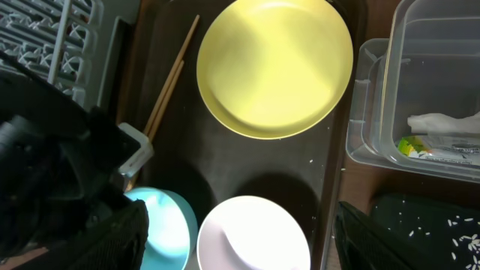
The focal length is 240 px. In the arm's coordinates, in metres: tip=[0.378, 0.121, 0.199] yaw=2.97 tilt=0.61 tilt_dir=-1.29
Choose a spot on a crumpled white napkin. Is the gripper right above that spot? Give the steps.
Crumpled white napkin: at (442, 124)
Where the gripper would land: (288, 182)
Offset right in the image: about 0.150 m
Offset up in the image: about 0.061 m
Image right, in the arm's axes = (cos(yaw), sin(yaw)) = (cos(2.97), sin(2.97)) = (-0.985, 0.171)
Image up, in the arm's axes = (-sin(yaw), cos(yaw)) = (-0.171, -0.985)
Move = offset right * image right + offset up * image up = 0.150 * (-0.985, 0.171) + 0.061 * (-0.171, -0.985) = (-0.158, -0.034) m
Target = tip + move = (0.378, 0.121) + (-0.158, -0.034) = (0.220, 0.087) m
Length of the move = sqrt((-0.158)^2 + (-0.034)^2) = 0.162 m
Lined up (within 0.02 m)? 0.162 >= 0.02, so no
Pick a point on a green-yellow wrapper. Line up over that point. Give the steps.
Green-yellow wrapper: at (409, 146)
Where the gripper would land: (288, 182)
Offset right in the image: about 0.115 m
Offset up in the image: about 0.038 m
Image right, in the arm's axes = (cos(yaw), sin(yaw)) = (cos(2.97), sin(2.97)) = (-0.985, 0.171)
Image up, in the arm's axes = (-sin(yaw), cos(yaw)) = (-0.171, -0.985)
Move = offset right * image right + offset up * image up = 0.115 * (-0.985, 0.171) + 0.038 * (-0.171, -0.985) = (-0.120, -0.018) m
Target = tip + move = (0.378, 0.121) + (-0.120, -0.018) = (0.258, 0.103) m
Length of the move = sqrt((-0.120)^2 + (-0.018)^2) = 0.121 m
Lined up to begin with (within 0.02 m)? 0.121 >= 0.02, so no
